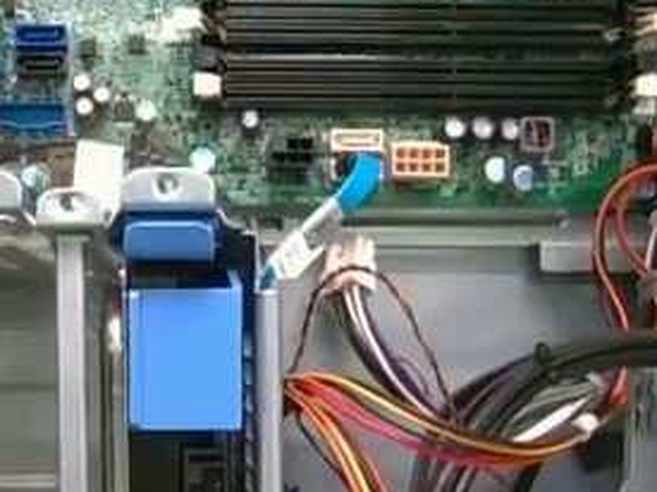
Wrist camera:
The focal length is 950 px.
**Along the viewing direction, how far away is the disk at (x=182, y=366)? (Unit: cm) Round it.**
That's 17 cm.

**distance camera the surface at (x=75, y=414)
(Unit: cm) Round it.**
The surface at (x=75, y=414) sits about 17 cm away.

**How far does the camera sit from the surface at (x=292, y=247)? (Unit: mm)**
About 270 mm.

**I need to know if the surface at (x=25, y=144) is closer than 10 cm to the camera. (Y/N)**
N

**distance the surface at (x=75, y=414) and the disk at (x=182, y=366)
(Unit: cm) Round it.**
About 2 cm apart.

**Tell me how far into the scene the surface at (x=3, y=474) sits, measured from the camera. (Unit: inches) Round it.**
The depth is 12 in.

